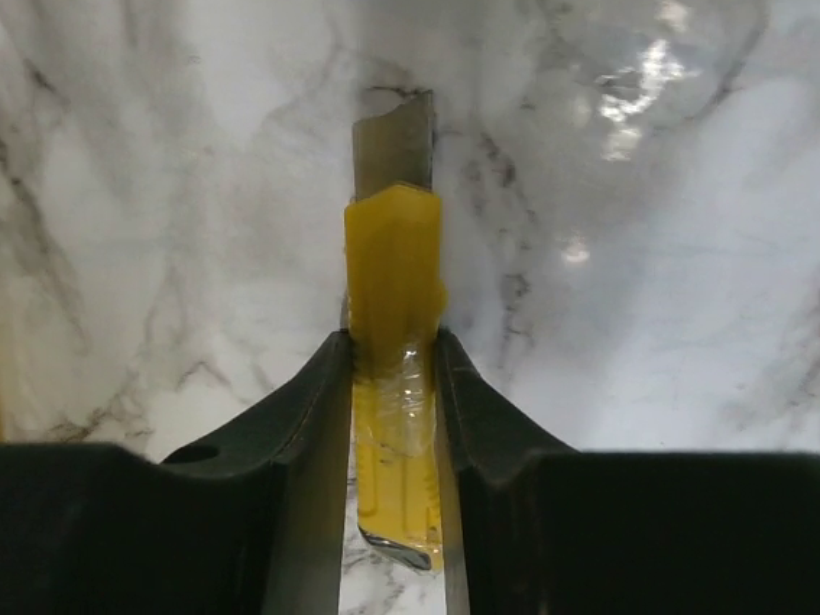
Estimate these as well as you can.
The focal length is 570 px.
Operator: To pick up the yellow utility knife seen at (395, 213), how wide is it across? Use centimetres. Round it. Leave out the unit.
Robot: 2
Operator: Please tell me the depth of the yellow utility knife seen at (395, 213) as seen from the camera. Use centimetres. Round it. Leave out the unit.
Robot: 12
